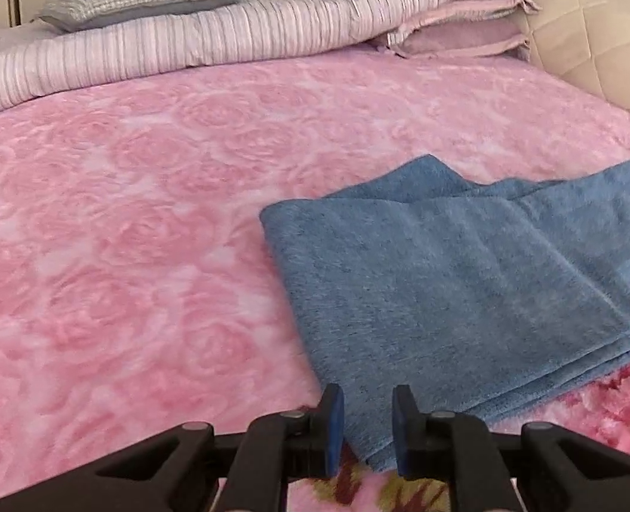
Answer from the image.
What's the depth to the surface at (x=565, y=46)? 94.3 cm
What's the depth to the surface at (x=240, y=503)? 6.5 cm
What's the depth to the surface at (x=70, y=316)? 30.5 cm
